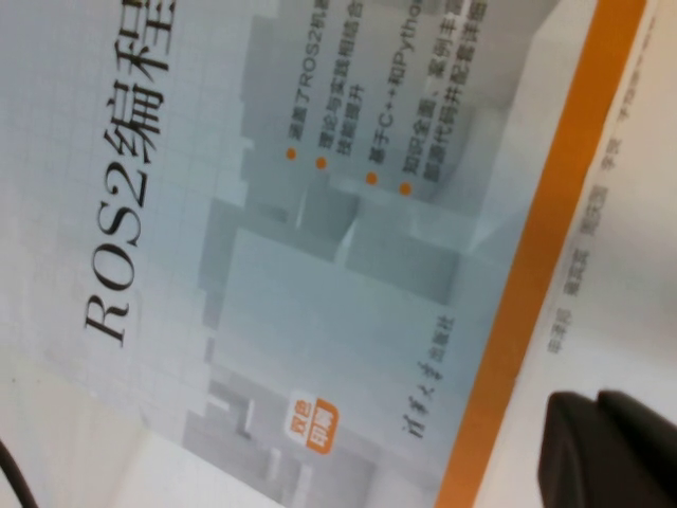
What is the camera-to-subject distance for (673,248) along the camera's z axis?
13.2cm

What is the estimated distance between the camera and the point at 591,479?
3.42 inches

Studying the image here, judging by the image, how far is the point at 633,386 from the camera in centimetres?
13.9

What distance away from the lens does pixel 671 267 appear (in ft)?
0.435

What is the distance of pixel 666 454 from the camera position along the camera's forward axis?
9.2cm

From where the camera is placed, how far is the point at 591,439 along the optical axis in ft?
0.315

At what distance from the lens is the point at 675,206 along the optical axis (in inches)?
5.13
